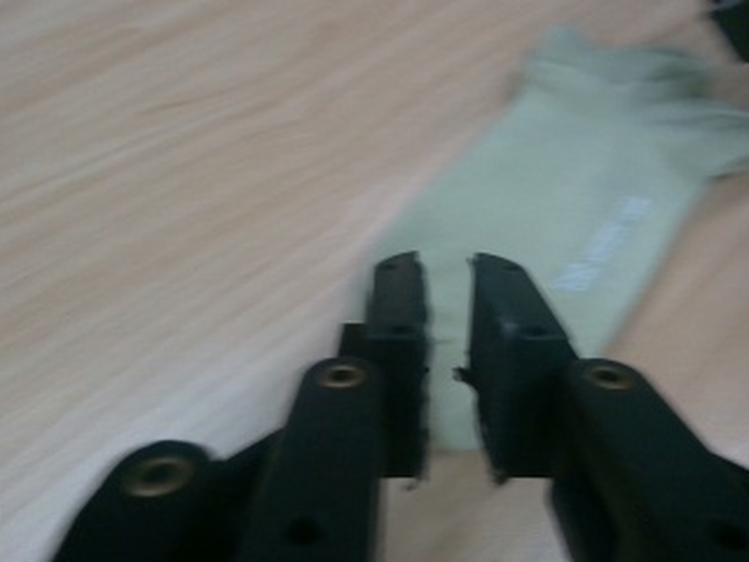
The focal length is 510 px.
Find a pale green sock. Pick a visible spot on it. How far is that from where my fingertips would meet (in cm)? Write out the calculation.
Where the fingertips would meet: pixel (441, 315), depth ≈ 11.4 cm
Pale green sock: pixel (567, 195), depth ≈ 18.5 cm
Ahead = object depth − fingertip depth = 18.5 − 11.4 = 7.1 cm
Right of the fingertips ≈ 5.2 cm
Down from the fingertips ≈ -3.9 cm
Distance = √(ahead² + right² + down²) = √(7.1² + 5.2² + (-3.9)²) = 9.6 cm
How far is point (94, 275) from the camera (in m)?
0.173
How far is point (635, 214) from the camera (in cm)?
18.2
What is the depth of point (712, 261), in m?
0.177
